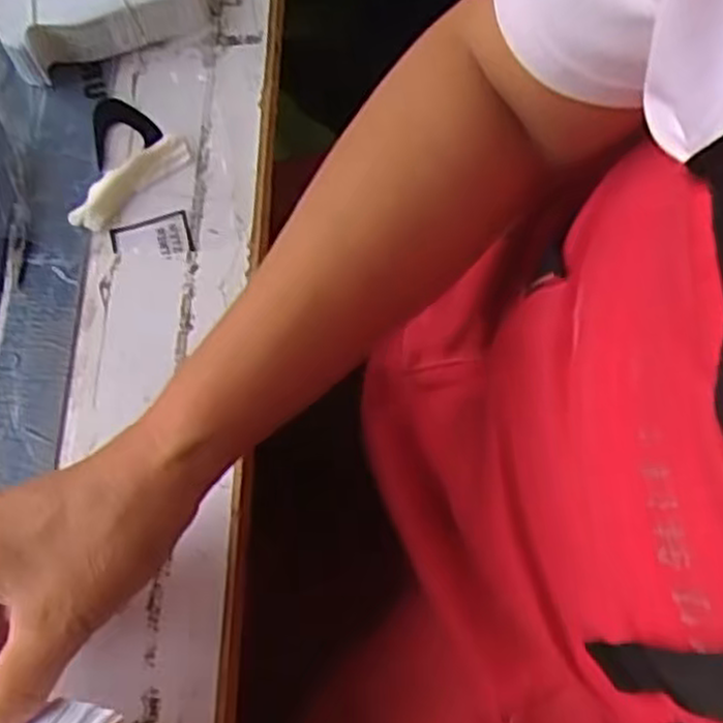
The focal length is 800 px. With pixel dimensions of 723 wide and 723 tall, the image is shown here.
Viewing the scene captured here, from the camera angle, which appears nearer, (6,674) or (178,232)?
(6,674)

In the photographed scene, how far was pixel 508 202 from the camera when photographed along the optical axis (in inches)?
14.46

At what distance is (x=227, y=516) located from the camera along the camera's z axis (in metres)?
0.383

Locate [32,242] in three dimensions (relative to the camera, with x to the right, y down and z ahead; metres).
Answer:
(-0.176, -0.063, 0.436)

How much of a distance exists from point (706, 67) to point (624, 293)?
95 millimetres

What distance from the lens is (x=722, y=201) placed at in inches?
9.52

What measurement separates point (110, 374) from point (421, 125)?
0.201 meters

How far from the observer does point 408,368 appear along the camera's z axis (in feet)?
1.529

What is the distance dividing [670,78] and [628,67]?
35mm

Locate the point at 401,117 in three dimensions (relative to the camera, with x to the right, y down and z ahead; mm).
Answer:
(17, -100, 339)

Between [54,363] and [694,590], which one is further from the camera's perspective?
[54,363]

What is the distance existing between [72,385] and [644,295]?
0.910ft

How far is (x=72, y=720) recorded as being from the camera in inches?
10.99

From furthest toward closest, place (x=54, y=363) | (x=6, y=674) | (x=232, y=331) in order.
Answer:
(x=54, y=363)
(x=232, y=331)
(x=6, y=674)

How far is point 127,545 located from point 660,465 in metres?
0.196

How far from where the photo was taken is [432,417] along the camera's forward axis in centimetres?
45.3

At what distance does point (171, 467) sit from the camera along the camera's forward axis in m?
0.297

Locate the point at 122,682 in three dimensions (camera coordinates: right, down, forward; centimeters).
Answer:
(-10.9, 14.6, 35.7)

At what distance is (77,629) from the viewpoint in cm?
28.3

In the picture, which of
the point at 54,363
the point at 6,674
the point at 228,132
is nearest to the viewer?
the point at 6,674

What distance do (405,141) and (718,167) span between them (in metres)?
0.133

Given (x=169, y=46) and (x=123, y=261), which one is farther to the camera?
(x=169, y=46)

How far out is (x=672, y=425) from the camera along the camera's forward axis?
11.32 inches
